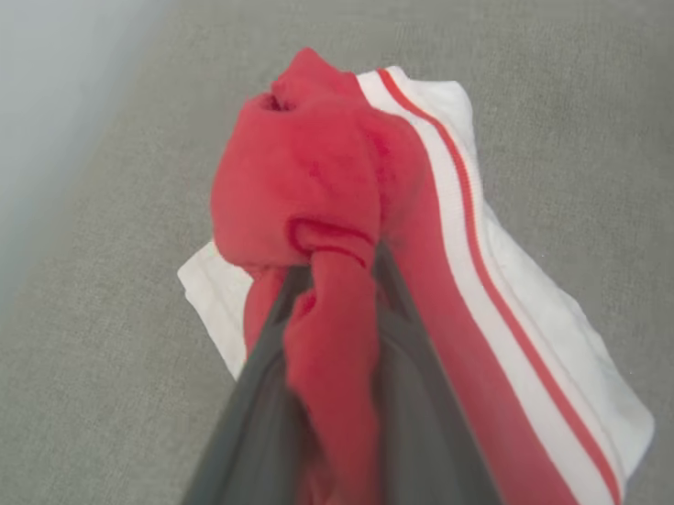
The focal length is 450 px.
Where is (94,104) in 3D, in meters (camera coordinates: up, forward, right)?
(0.176, 0.531, -0.287)

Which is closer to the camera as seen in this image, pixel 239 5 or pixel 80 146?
pixel 239 5

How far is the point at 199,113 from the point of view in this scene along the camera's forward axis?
14.04 inches

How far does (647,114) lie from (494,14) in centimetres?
14.1

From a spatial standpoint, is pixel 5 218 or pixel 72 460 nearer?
pixel 72 460

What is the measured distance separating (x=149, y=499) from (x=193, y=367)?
0.249 ft

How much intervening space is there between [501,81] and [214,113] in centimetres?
22.3

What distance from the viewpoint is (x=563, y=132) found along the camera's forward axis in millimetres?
304

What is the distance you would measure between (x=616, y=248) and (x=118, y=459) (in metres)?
0.336

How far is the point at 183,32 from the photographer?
395 mm

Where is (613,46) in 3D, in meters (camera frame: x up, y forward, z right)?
(0.160, 0.322, 0.214)

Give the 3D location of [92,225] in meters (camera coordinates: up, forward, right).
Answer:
(0.021, 0.344, -0.184)

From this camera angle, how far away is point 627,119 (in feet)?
1.000

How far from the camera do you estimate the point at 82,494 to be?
0.920 feet

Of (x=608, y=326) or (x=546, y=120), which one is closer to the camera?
(x=608, y=326)

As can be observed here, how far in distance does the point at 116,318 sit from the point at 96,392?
0.048m

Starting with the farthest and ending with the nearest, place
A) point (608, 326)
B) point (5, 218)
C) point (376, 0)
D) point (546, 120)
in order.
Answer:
point (5, 218) > point (376, 0) > point (546, 120) > point (608, 326)

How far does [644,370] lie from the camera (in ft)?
0.851

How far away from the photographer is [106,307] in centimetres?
31.7

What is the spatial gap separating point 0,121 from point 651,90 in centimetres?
57.7

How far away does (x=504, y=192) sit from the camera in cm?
29.6

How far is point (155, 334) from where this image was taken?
30.2 cm

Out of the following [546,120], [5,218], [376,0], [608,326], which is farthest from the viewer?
[5,218]
